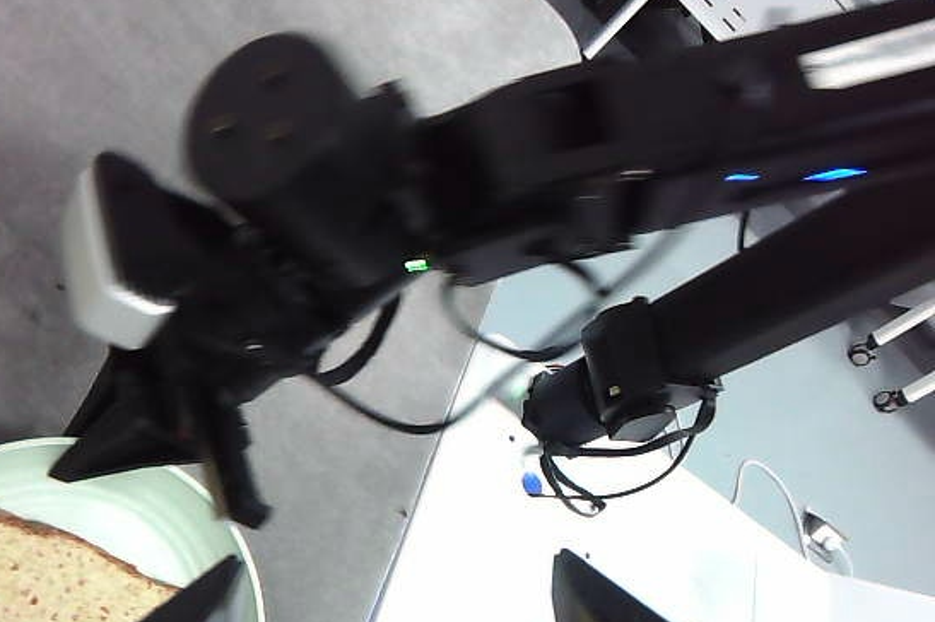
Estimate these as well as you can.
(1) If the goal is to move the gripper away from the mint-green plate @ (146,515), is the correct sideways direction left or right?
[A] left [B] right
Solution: [B]
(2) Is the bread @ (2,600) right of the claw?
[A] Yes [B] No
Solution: [B]
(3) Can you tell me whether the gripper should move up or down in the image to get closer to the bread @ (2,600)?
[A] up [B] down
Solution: [B]
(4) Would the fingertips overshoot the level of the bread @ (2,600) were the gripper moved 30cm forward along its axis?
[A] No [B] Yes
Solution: [B]
